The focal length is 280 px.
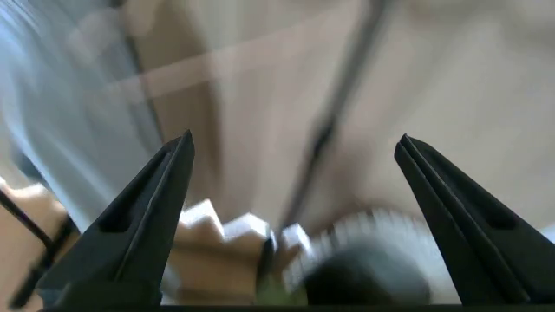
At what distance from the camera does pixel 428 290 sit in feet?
2.854

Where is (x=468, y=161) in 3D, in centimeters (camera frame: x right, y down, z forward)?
(43.1, 1.3, 62.7)

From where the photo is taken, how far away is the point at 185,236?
1053mm

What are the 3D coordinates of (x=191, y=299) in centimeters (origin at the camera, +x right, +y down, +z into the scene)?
(-28.7, 48.1, 93.6)

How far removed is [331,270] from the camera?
896 millimetres

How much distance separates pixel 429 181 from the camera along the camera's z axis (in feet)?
0.473

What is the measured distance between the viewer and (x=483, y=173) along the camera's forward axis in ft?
2.125

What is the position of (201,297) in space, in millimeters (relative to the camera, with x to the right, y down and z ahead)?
(-252, 477, 939)

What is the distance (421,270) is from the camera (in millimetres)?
812

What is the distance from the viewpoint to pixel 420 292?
87.3 cm

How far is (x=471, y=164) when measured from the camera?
0.631m

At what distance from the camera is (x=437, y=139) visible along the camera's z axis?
0.588 m
